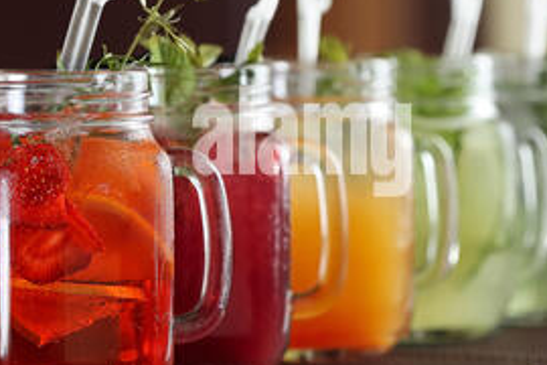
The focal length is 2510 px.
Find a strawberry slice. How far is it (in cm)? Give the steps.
Pixel: (53, 248)
Edge pixels: (11, 264), (96, 234)
Apparent span = sqrt((96 - 11)**2 + (264 - 234)**2) = 90 px
Physical span ~ 3.4 cm
Distance from the camera = focal length * physical span / apparent span = 2510 * 3.4 / 90 = 94.8 cm
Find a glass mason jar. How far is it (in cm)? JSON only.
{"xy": [71, 246], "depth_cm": 95.3}
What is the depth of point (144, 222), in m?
0.971
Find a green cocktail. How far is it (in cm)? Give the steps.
Pixel: (477, 199)
Edge pixels: (458, 65), (475, 335)
Apparent span = sqrt((475 - 458)**2 + (335 - 65)**2) = 271 px
Physical span ~ 13.0 cm
Distance from the camera = focal length * physical span / apparent span = 2510 * 13.0 / 271 = 120.4 cm
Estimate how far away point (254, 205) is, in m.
1.061
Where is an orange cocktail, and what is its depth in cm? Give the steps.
Pixel: (367, 205)
Edge pixels: (347, 63), (357, 353)
Apparent span = sqrt((357 - 347)**2 + (353 - 63)**2) = 290 px
Physical span ~ 13.1 cm
Distance from the camera = focal length * physical span / apparent span = 2510 * 13.1 / 290 = 113.4 cm
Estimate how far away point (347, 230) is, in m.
1.129
